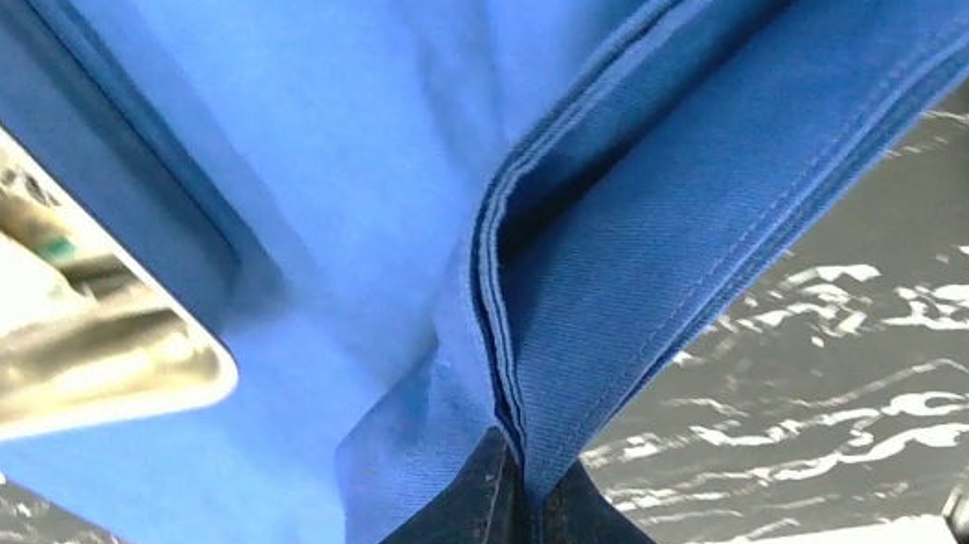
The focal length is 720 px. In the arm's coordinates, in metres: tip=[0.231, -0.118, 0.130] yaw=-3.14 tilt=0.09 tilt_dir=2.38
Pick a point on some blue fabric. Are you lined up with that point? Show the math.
Blue fabric: pixel (502, 67)
Going straight down, the gripper lands at: (511, 121)
Error right in the image: about -0.002 m
Error up in the image: about 0.018 m
Image right, in the arm's axes = (cos(yaw), sin(yaw)) = (cos(-3.14), sin(-3.14)) = (-1.000, -0.002)
Image up, in the arm's axes = (-sin(yaw), cos(yaw)) = (0.002, -1.000)
Move = error right * image right + error up * image up = -0.002 * (-1.000, -0.002) + 0.018 * (0.002, -1.000) = (0.002, -0.018) m
New position = tip + move = (0.231, -0.118) + (0.002, -0.018) = (0.233, -0.136) m
Length of the move = sqrt(0.002^2 + (-0.018)^2) = 0.018 m
Lined up (within 0.02 m)? 0.018 < 0.02, so yes
